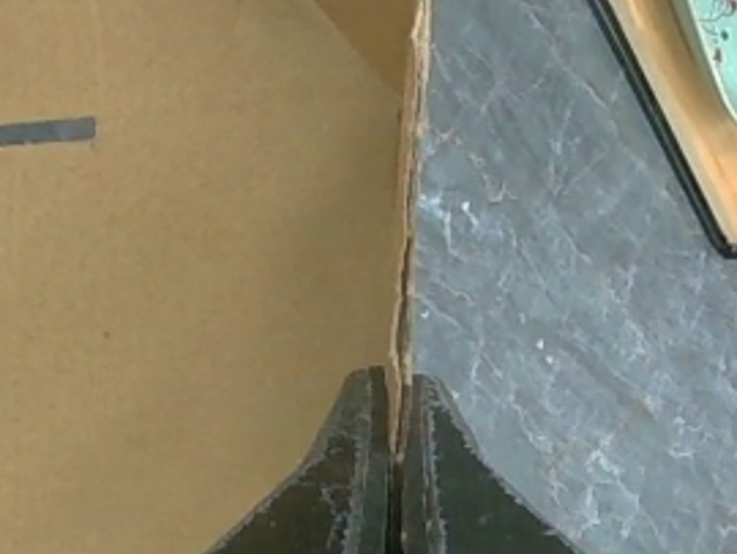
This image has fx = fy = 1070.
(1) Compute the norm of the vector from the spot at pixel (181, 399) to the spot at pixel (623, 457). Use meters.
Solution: 0.275
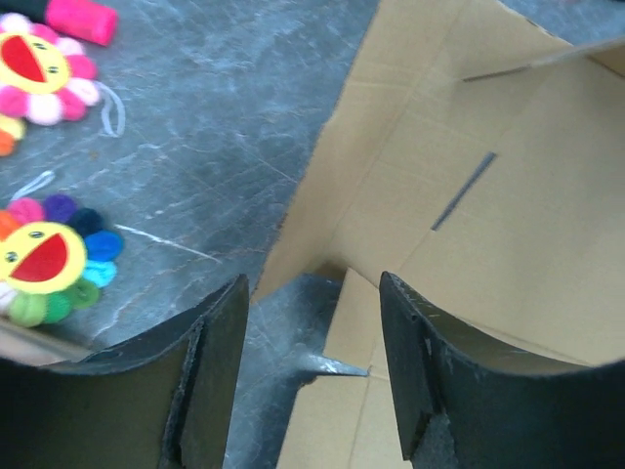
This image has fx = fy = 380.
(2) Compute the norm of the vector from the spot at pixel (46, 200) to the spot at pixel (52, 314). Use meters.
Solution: 0.063
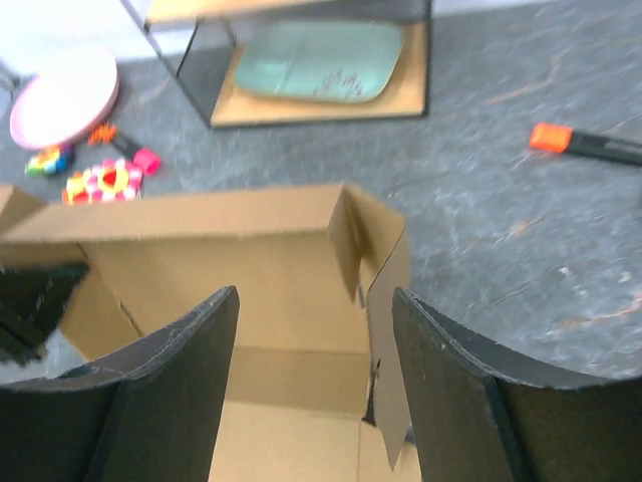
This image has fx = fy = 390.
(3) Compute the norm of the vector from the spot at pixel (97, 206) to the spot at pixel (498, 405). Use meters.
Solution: 0.333
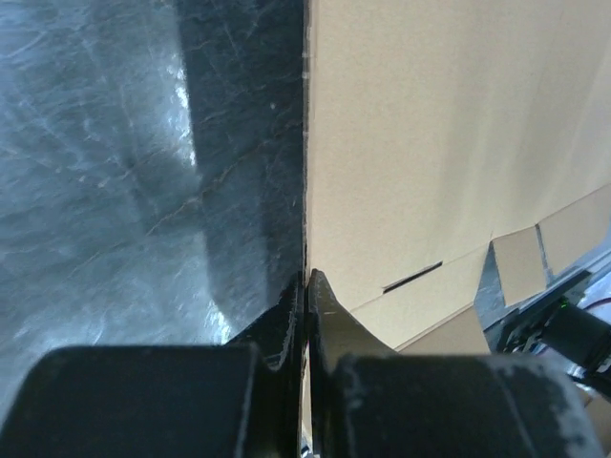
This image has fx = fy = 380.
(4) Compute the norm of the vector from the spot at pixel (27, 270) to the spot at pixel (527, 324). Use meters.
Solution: 0.481
